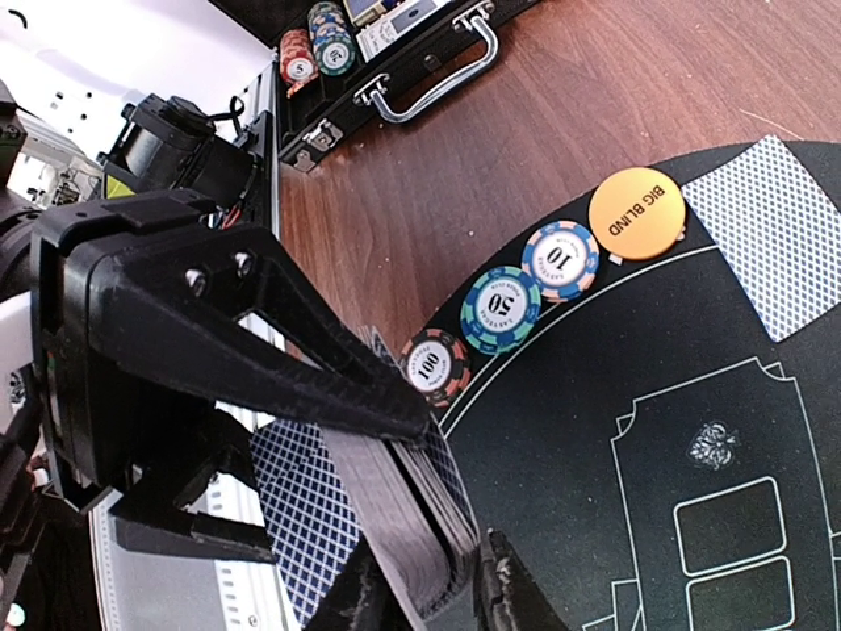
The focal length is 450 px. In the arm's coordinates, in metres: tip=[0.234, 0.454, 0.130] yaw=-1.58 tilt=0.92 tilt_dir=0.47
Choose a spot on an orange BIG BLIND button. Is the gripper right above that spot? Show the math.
Orange BIG BLIND button: at (637, 207)
Spot straight below the gripper: (566, 509)
Error right in the image ≈ 0.056 m
Error up in the image ≈ 0.134 m
Image right, in the arm's axes = (cos(yaw), sin(yaw)) = (cos(-1.58), sin(-1.58)) = (-0.009, -1.000)
Image up, in the arm's axes = (-sin(yaw), cos(yaw)) = (1.000, -0.009)
Move = error right · image right + error up · image up = 0.056 · (-0.009, -1.000) + 0.134 · (1.000, -0.009) = (0.133, -0.057) m
New position = tip + move = (0.234, 0.454) + (0.133, -0.057) = (0.367, 0.397) m
Distance to move = √(0.133² + (-0.057)²) = 0.145 m
Lined up (within 0.02 m)? 0.145 ≥ 0.02, so no
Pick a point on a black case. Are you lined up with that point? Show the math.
Black case: at (329, 111)
Spot straight below the gripper: (566, 509)
Error right in the image ≈ -0.136 m
Error up in the image ≈ 0.282 m
Image right, in the arm's axes = (cos(yaw), sin(yaw)) = (cos(-1.58), sin(-1.58)) = (-0.009, -1.000)
Image up, in the arm's axes = (-sin(yaw), cos(yaw)) = (1.000, -0.009)
Move = error right · image right + error up · image up = -0.136 · (-0.009, -1.000) + 0.282 · (1.000, -0.009) = (0.283, 0.133) m
New position = tip + move = (0.234, 0.454) + (0.283, 0.133) = (0.517, 0.587) m
Distance to move = √(0.283² + 0.133²) = 0.313 m
Lined up (within 0.02 m)? 0.313 ≥ 0.02, so no
